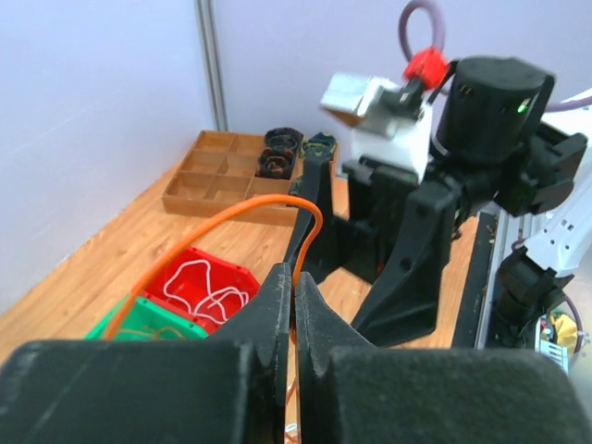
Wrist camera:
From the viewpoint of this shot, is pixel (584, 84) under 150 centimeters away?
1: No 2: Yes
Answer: 2
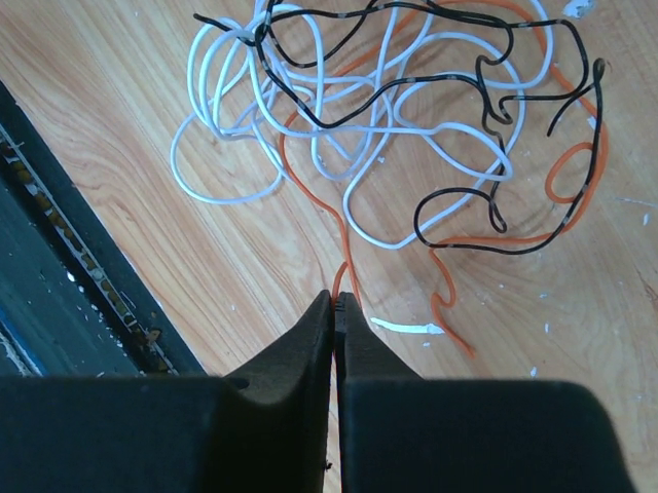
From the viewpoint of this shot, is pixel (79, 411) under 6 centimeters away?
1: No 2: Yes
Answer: 2
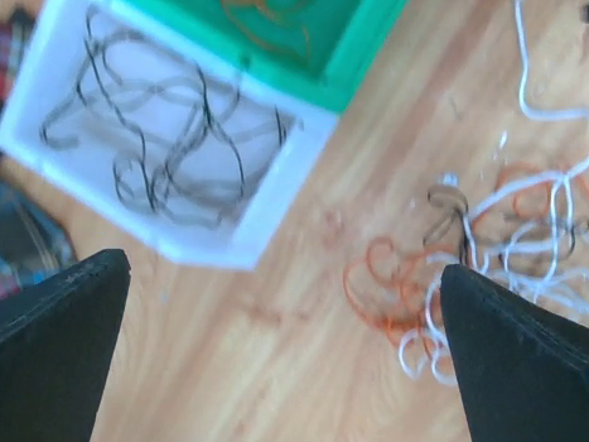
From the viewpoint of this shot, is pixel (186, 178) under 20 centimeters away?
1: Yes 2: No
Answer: 2
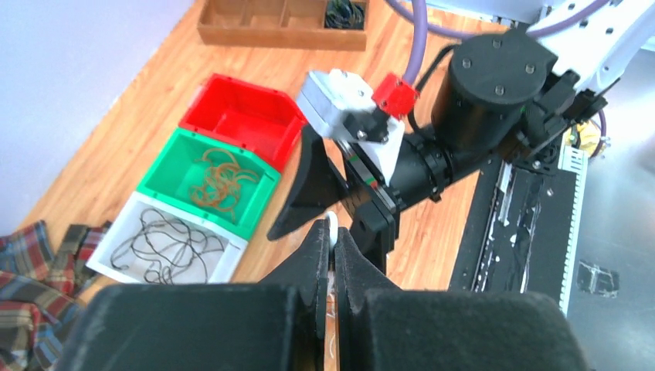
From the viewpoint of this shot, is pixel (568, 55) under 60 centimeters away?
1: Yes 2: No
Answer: 1
